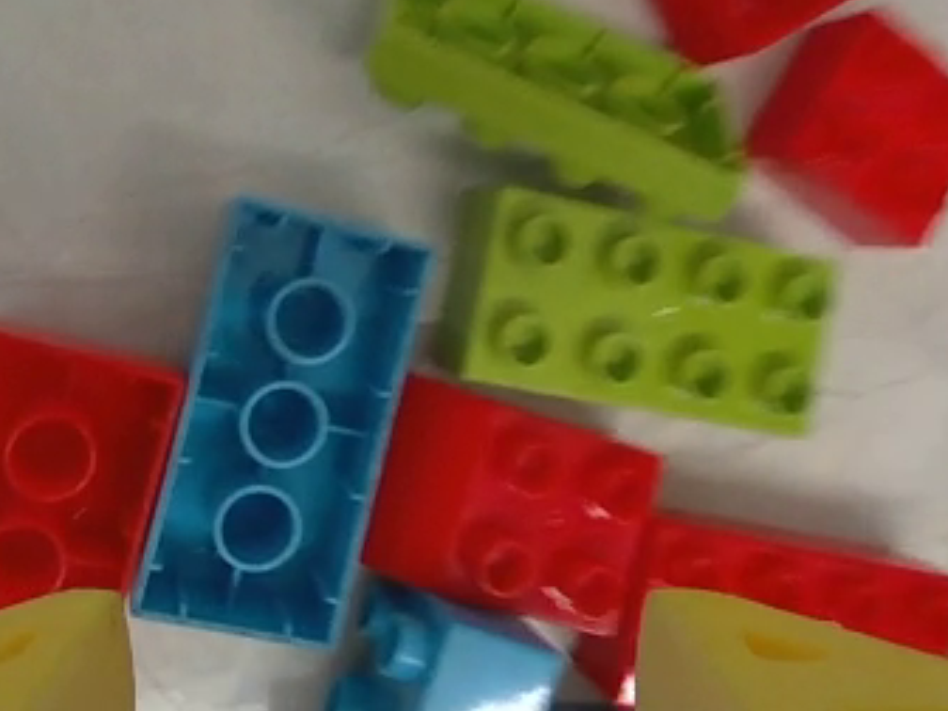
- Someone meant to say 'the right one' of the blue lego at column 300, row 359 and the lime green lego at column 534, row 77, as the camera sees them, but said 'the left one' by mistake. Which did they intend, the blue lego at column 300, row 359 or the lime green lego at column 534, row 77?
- The lime green lego.
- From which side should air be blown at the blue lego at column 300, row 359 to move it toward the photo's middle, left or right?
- Left.
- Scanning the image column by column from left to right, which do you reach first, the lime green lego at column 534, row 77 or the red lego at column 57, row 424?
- The red lego.
